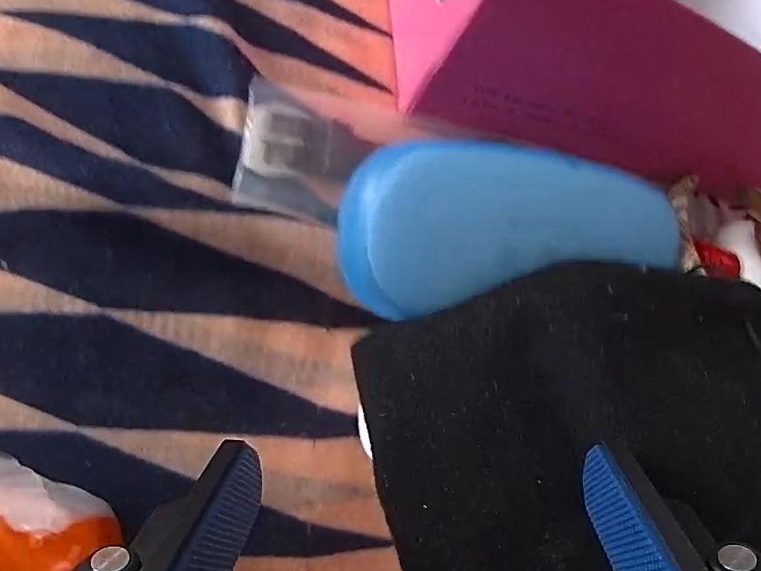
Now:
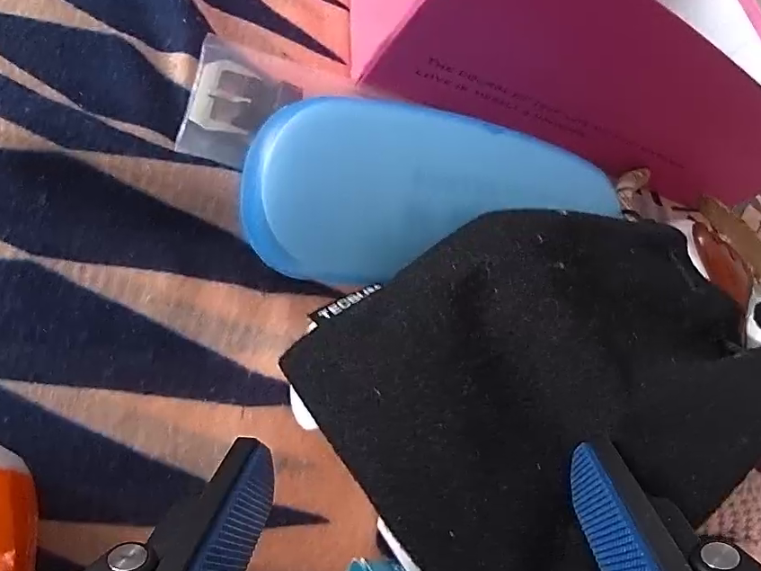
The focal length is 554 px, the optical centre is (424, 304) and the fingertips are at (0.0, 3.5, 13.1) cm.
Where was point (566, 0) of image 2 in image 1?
[606, 18]
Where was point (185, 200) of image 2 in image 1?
[246, 249]
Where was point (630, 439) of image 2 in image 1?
[691, 463]
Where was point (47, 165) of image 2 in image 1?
[109, 223]
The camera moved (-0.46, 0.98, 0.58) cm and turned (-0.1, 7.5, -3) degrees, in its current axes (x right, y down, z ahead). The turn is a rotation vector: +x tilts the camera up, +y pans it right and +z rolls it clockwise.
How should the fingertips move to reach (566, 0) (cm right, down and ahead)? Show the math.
Match in image 1: (606, 18)
Lens distortion: too large to triangulate
Estimated depth ≈ 17.4 cm
Right of the camera ≈ 5.2 cm
Down from the camera ≈ -11.0 cm
Offset = (right, down, depth) - fingertips = (5.2, -11.0, 17.4) - (0.0, 3.5, 13.1) = (5.2, -14.5, 4.3) cm
Between the fingers? no
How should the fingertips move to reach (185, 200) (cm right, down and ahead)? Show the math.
Match in image 1: (246, 249)
Lens distortion: too large to triangulate
Estimated depth ≈ 15.3 cm
Right of the camera ≈ -7.1 cm
Down from the camera ≈ -3.1 cm
Offset = (right, down, depth) - fingertips = (-7.1, -3.1, 15.3) - (0.0, 3.5, 13.1) = (-7.1, -6.6, 2.2) cm
Between the fingers? no
